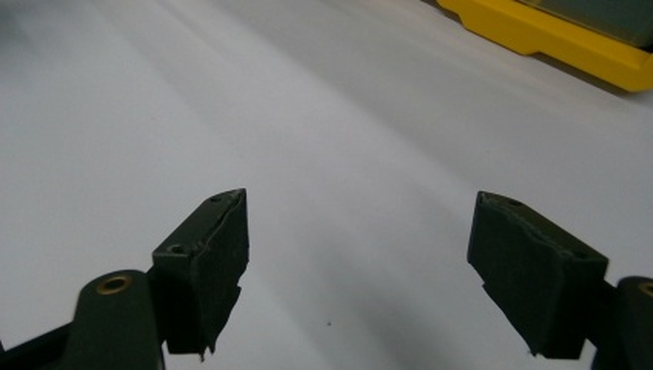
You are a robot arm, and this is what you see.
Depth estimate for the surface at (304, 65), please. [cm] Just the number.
25.5
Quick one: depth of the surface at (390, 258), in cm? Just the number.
17.4
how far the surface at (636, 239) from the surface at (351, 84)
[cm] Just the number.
18.3
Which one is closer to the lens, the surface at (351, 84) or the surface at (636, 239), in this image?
surface at (636, 239)
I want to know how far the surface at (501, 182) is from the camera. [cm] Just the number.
18.7
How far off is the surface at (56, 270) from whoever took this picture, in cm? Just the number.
19.5
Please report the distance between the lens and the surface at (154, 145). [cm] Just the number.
23.4
